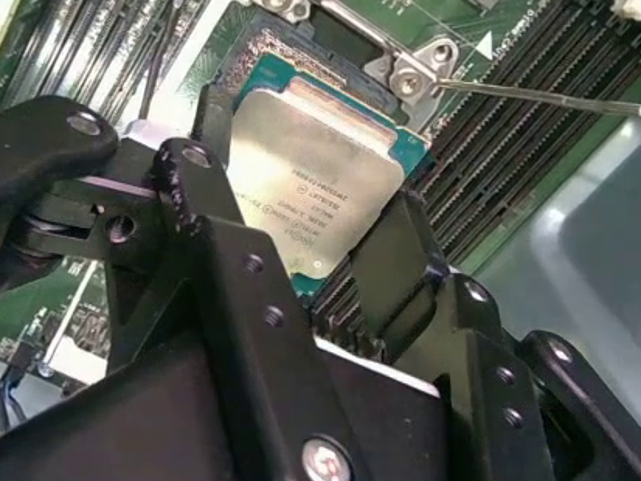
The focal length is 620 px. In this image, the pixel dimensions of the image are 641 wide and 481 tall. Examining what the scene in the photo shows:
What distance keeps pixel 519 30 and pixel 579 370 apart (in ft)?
0.364

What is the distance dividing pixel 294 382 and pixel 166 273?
33mm

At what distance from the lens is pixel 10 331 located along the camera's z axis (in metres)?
0.231

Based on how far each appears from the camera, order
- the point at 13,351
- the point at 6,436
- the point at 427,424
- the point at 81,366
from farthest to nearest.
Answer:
the point at 13,351 > the point at 81,366 > the point at 427,424 > the point at 6,436

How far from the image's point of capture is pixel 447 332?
0.364ft

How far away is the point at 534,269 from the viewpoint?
0.695ft

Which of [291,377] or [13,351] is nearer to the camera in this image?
[291,377]

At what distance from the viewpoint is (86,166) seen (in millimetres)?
95

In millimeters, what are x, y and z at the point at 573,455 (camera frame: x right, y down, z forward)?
(42, 35, 108)

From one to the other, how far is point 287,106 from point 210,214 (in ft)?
0.153

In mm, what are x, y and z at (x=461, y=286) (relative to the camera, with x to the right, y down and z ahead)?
(27, 9, 124)

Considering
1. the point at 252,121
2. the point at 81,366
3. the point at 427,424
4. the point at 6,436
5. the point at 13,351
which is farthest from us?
the point at 13,351

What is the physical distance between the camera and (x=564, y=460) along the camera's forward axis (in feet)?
0.357

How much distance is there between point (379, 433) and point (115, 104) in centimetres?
14.2

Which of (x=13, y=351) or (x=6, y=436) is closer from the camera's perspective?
(x=6, y=436)

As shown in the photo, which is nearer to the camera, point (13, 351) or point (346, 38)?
point (346, 38)

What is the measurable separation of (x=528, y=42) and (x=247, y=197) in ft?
0.327

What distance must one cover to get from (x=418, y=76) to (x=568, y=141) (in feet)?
0.182

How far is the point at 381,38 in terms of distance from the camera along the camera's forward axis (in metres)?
0.180

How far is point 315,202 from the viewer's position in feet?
0.478

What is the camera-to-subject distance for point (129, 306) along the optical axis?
103 millimetres

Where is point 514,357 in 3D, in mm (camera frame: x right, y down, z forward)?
(32, 19, 106)

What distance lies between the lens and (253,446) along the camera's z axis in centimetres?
6.3
